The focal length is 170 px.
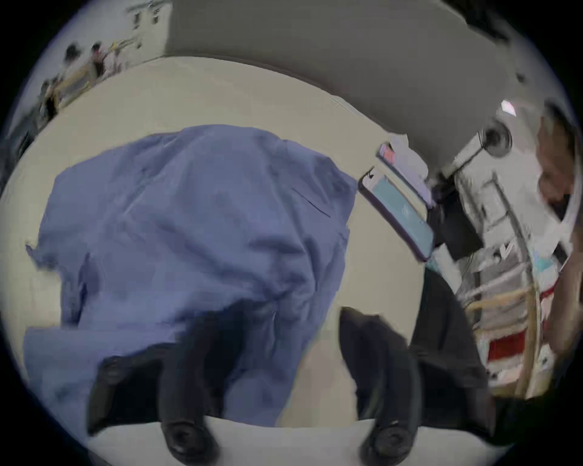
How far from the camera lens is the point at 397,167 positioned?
0.298 m

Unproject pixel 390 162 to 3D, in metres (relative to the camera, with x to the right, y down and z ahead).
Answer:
(0.203, -0.146, 0.297)

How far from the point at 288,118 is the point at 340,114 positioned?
0.576 ft

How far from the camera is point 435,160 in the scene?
1.178ft

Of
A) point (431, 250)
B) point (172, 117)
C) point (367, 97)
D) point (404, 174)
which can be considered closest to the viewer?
point (172, 117)

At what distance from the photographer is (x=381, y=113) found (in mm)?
373

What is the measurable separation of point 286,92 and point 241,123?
215 mm

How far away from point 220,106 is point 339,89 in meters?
0.385

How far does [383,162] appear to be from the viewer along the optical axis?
300 mm

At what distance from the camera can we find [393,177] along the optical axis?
0.938ft

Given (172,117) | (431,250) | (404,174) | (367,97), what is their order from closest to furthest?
(172,117) < (431,250) < (404,174) < (367,97)

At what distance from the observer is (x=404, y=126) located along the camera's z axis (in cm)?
35.7

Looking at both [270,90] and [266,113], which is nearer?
[266,113]

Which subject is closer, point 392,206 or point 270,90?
point 392,206

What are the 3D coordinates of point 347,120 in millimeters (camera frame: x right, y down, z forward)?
(133, -268, 339)

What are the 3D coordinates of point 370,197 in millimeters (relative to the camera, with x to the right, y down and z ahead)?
(116, -54, 234)

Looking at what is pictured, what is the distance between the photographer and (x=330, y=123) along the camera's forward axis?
302mm

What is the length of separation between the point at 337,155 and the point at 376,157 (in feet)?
0.370

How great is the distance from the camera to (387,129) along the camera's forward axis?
0.398m

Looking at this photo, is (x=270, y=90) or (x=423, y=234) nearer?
(x=423, y=234)

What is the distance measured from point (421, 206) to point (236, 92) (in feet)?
1.453

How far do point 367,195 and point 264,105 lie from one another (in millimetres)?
244

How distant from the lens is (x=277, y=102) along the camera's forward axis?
0.279 m
